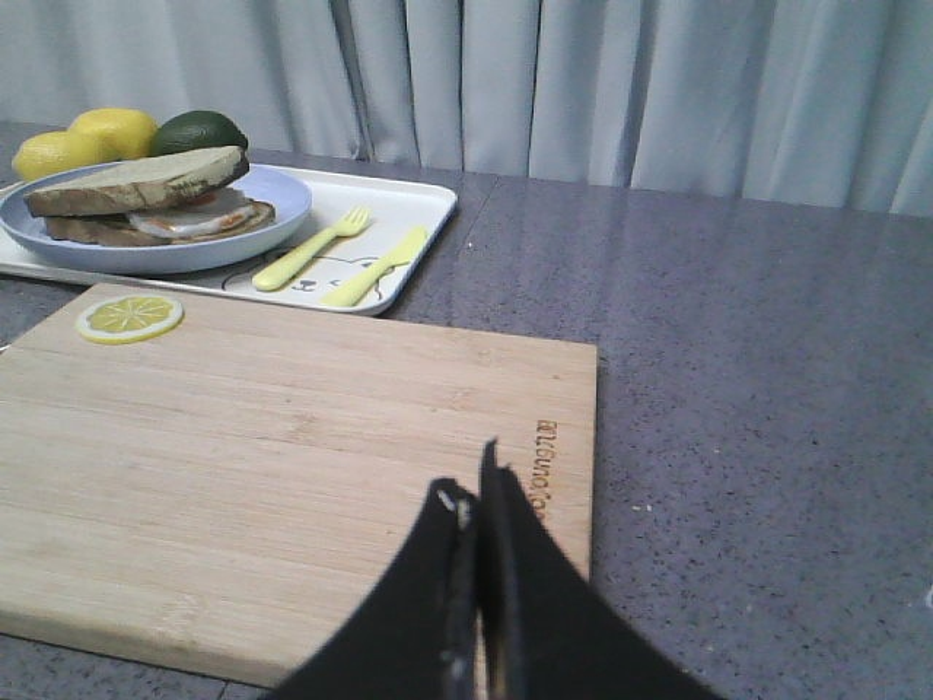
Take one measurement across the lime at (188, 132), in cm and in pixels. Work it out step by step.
Actual size ≈ 7.5 cm
Edge pixels: (155, 135), (237, 128)
Size in the image = √((237 − 155)² + (135 − 128)²) = 82 px
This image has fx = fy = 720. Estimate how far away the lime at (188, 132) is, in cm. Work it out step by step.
Distance = focal length × actual size / size in the image = 720 × 7.5 / 82 = 65.9 cm
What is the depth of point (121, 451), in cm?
33.7
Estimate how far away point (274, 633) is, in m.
0.256
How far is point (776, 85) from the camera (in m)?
0.689
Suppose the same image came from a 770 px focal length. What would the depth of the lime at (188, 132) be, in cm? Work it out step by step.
Distance = focal length × actual size / size in the image = 770 × 7.5 / 82 = 70.4 cm
